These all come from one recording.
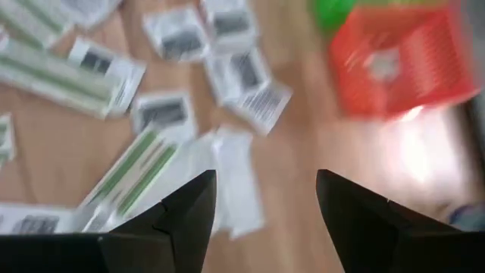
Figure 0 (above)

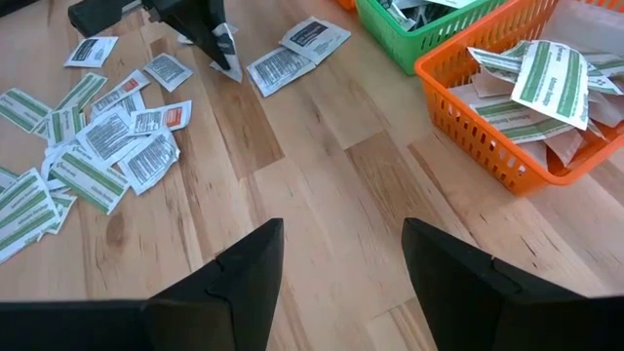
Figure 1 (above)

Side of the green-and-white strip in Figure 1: left.
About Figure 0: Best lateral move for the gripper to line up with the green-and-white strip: left.
